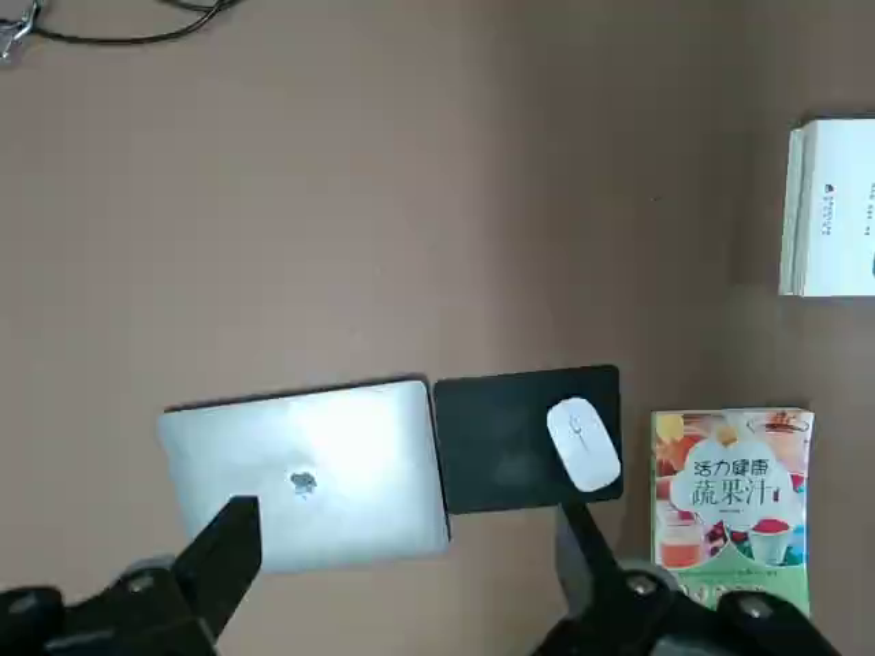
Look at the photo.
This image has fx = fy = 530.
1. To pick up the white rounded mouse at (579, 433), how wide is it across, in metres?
around 0.057 metres
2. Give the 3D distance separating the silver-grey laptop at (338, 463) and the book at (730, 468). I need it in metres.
around 0.445 metres
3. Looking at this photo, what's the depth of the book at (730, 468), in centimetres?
around 59.8 centimetres
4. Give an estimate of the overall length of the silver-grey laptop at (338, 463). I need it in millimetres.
around 298 millimetres
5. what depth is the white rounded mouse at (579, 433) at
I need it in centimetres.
around 58.1 centimetres
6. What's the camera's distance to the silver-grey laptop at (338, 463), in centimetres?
around 59.8 centimetres
